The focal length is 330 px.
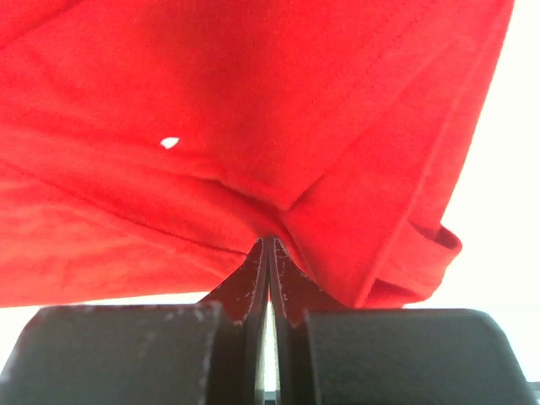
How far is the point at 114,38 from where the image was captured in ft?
0.328

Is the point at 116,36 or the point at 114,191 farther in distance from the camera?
the point at 114,191

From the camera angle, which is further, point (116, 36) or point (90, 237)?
point (90, 237)

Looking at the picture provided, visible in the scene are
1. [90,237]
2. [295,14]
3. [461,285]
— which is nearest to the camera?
[295,14]

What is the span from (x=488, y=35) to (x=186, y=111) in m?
0.102

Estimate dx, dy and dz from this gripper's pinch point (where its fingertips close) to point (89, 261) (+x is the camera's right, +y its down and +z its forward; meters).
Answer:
(-0.088, 0.011, 0.008)

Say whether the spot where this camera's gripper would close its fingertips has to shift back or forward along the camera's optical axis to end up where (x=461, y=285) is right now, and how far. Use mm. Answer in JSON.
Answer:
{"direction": "forward", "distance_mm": 47}

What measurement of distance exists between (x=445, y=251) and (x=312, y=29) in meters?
0.104

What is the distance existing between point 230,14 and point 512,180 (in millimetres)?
144

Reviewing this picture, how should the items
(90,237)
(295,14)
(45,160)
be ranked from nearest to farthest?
(295,14) → (45,160) → (90,237)

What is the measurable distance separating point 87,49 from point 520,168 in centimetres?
18.1

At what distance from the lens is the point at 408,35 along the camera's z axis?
3.99 inches

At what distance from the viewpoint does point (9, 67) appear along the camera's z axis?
4.08 inches

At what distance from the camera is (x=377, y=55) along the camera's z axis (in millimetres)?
104

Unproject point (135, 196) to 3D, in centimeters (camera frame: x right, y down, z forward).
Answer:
(-5.7, -0.3, 13.6)

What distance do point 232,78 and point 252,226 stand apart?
60 millimetres

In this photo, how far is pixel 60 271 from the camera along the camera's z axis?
6.20 inches

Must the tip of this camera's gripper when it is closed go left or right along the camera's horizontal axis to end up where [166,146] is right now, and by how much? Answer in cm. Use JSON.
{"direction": "left", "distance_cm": 3.8}

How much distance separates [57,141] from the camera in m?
0.116

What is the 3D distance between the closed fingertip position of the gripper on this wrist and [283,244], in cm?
1.0

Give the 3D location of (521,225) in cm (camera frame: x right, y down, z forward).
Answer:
(13.1, 1.2, 16.9)

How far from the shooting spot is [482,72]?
10.8cm

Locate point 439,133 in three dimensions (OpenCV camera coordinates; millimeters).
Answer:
(61, -25, 118)

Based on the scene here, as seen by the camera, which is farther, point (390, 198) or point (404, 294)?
point (404, 294)

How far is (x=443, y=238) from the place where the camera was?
0.468ft

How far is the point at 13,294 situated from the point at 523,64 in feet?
0.814

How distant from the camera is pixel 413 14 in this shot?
99 millimetres
